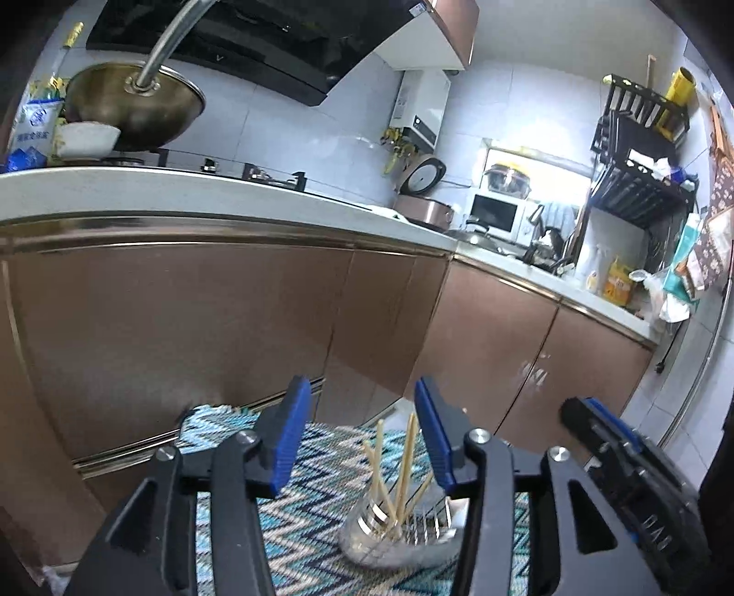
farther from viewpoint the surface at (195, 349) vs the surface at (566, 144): surface at (566, 144)
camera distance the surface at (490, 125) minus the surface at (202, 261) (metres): 1.01
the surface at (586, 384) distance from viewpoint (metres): 0.76
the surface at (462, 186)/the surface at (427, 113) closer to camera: surface at (427, 113)
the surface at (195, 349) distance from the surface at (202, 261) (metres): 0.13
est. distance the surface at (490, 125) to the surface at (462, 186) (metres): 0.46
